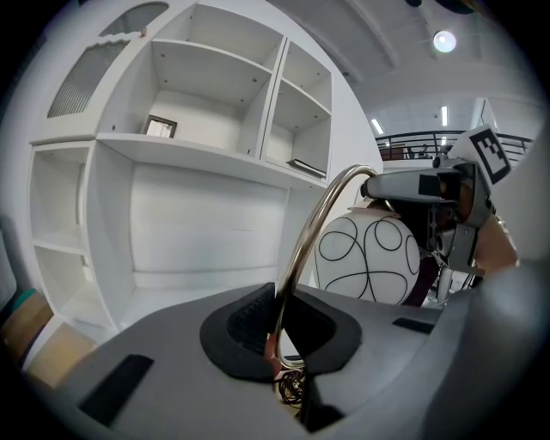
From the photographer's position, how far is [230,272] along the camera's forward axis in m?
0.568

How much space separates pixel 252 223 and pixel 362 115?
1.726 meters

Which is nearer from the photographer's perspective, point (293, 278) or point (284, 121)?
point (293, 278)

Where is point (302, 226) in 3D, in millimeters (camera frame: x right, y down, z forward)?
(123, 31, 579)

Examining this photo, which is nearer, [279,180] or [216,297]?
[216,297]

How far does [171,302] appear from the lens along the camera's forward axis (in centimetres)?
41.9

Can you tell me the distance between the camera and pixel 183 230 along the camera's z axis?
44.7 centimetres

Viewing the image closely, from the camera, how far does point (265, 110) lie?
295 millimetres

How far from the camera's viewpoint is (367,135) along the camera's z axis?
45.80 inches

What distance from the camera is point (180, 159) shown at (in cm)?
31.2

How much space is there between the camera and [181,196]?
42.7 cm

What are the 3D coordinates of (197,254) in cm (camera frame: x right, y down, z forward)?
(-32.4, 14.7, 48.4)

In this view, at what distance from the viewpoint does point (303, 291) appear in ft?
0.286

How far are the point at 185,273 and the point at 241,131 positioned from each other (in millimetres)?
640

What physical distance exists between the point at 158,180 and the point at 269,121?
437 millimetres

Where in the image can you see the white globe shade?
(369, 258)

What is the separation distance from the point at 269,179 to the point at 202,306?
0.468m

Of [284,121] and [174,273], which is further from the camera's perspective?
[284,121]
